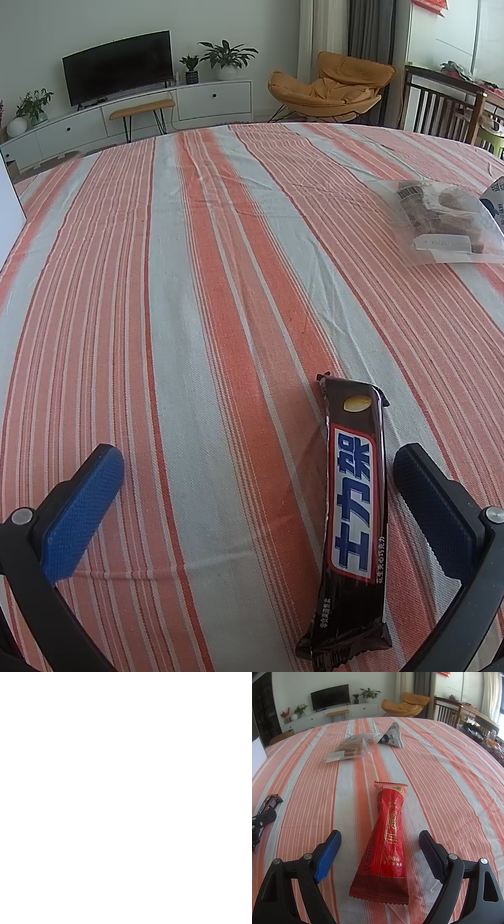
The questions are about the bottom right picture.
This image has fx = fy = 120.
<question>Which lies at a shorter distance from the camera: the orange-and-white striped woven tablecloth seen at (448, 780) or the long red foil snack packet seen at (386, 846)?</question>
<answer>long red foil snack packet</answer>
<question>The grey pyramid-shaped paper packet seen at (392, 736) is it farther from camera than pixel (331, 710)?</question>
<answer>no</answer>
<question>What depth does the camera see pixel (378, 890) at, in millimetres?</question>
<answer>62</answer>
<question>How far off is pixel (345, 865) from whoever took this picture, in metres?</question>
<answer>0.097</answer>
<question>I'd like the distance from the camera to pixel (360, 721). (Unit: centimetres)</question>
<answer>40.9</answer>
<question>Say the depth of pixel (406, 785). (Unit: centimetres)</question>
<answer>14.7</answer>
